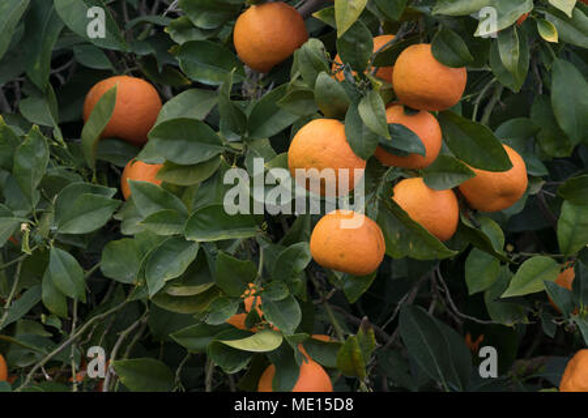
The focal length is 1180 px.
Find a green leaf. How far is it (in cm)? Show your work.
Pixel: (97, 124)
Edge pixels: (86, 162), (114, 86)
Apparent span = sqrt((114 - 86)^2 + (162 - 86)^2) = 81 px
Real span ≈ 7.7 cm
Depth = focal length * real span / apparent span = 1180 * 7.7 / 81 = 112.2 cm
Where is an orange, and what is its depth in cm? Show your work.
Pixel: (127, 107)
Edge pixels: (94, 85), (152, 126)
Apparent span = sqrt((152 - 94)^2 + (126 - 85)^2) = 71 px
Real span ≈ 7.0 cm
Depth = focal length * real span / apparent span = 1180 * 7.0 / 71 = 116.3 cm
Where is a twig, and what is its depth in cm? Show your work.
Pixel: (69, 342)
Edge pixels: (15, 391), (128, 299)
Apparent span = sqrt((128 - 15)^2 + (391 - 299)^2) = 146 px
Real span ≈ 13.6 cm
Depth = focal length * real span / apparent span = 1180 * 13.6 / 146 = 109.9 cm
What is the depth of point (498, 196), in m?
1.003
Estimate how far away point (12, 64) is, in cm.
116.8
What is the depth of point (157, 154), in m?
1.051
